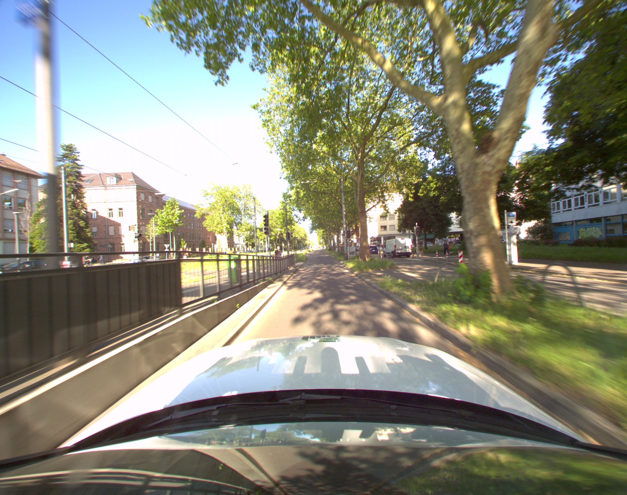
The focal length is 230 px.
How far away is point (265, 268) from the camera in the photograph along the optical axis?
9.51m

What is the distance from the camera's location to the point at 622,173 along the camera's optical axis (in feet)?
45.5

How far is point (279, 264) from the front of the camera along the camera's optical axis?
13.2 meters

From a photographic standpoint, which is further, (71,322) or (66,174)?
(66,174)

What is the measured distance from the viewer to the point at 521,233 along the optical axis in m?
57.6

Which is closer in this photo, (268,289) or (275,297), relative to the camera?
(275,297)

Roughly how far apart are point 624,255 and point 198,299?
719 inches

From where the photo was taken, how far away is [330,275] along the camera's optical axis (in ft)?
43.0

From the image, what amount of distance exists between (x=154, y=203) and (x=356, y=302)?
65245 millimetres

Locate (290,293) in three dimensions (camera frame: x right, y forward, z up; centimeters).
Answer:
(-94, 807, -161)

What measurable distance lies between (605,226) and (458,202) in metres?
21.1

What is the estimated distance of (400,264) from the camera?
17.3 meters

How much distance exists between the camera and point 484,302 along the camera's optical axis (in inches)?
164

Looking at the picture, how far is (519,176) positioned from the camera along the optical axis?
1367cm

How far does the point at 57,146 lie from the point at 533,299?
663 cm

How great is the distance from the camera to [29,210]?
117 feet

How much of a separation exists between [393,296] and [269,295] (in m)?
3.73

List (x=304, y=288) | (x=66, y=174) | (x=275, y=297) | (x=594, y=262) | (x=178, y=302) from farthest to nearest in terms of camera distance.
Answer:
(x=594, y=262)
(x=304, y=288)
(x=275, y=297)
(x=178, y=302)
(x=66, y=174)

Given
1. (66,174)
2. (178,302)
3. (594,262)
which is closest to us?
(66,174)

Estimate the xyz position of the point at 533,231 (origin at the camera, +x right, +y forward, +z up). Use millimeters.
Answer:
(38385, 41703, 2610)

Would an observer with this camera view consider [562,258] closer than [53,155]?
No

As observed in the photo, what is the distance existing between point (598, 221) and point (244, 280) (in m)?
55.5

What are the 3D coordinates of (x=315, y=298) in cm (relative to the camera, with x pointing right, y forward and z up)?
(-8, 722, -159)
